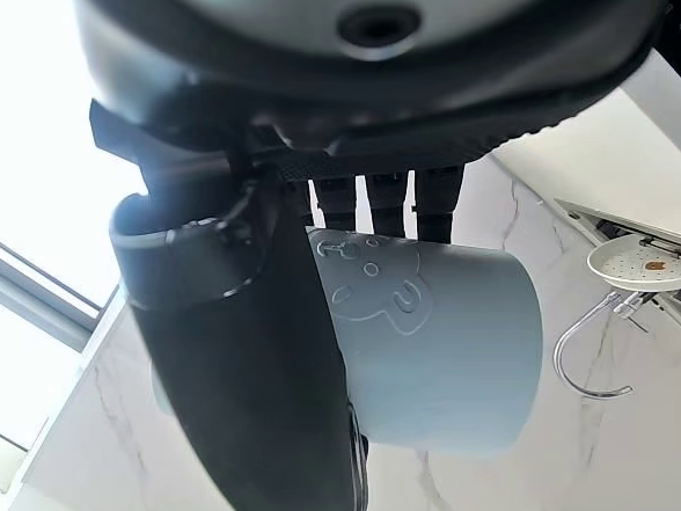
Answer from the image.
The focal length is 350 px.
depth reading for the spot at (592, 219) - 64.9 cm.
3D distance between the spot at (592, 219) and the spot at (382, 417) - 72.4 cm.
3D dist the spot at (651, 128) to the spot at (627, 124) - 2.7 cm.
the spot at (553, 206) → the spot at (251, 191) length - 83.2 cm.
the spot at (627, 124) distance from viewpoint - 33.8 cm.
